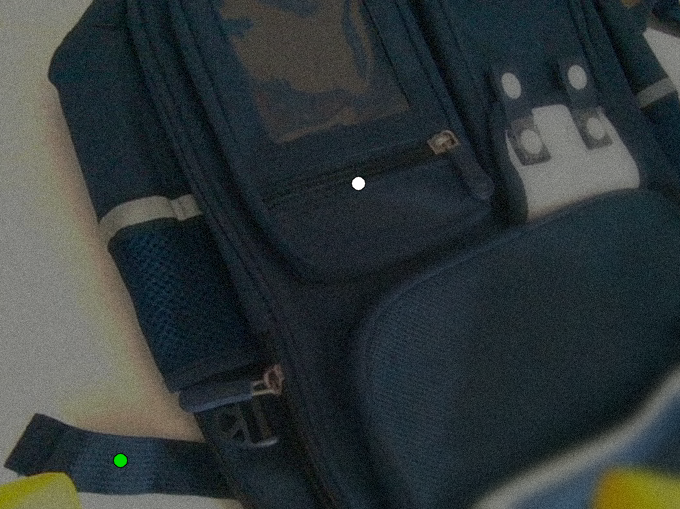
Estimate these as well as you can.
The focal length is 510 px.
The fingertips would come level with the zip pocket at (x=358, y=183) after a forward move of 0.169 meters.
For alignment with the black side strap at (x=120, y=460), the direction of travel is left.
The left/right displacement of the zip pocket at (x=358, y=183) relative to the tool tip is 0.012 meters to the right.
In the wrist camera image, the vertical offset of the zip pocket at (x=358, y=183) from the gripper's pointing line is 0.023 meters up.
